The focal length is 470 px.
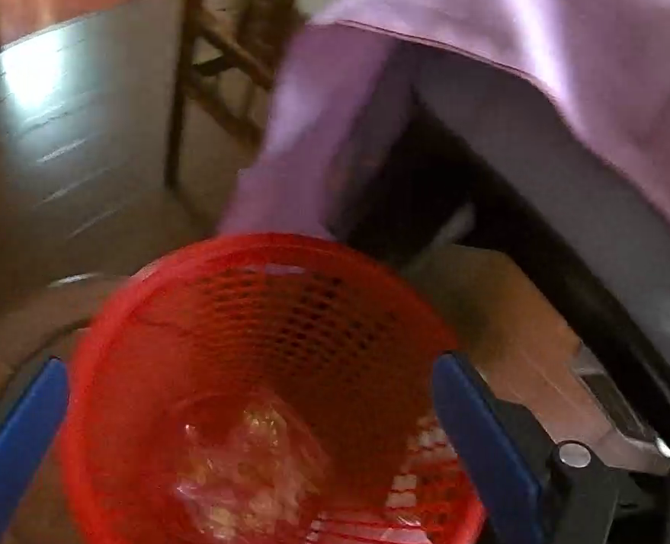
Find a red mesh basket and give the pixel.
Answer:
(129, 502)

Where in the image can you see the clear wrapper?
(243,479)

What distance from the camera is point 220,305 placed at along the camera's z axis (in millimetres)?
263

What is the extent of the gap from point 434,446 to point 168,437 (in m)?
0.17

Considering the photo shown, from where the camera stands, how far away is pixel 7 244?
2.392 feet

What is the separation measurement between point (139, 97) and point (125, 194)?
1.065 ft

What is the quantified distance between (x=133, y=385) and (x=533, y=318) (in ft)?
3.11

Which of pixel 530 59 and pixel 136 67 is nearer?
pixel 530 59

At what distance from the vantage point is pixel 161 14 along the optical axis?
50.13 inches

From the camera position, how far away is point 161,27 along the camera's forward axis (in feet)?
4.02

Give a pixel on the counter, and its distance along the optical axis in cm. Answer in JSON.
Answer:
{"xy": [594, 30], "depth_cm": 13.8}

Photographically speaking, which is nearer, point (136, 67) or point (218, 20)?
point (218, 20)

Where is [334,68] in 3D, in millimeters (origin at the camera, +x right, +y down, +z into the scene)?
(2, -85, 183)

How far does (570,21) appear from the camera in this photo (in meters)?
0.14

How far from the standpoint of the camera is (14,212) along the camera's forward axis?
2.511 ft

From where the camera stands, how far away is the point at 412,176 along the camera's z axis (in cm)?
27.8

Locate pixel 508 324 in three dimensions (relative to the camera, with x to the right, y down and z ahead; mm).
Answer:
(380, 117, 969)

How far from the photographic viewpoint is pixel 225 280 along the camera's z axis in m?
0.25

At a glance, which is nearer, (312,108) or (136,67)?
(312,108)

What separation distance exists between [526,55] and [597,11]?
4.3cm
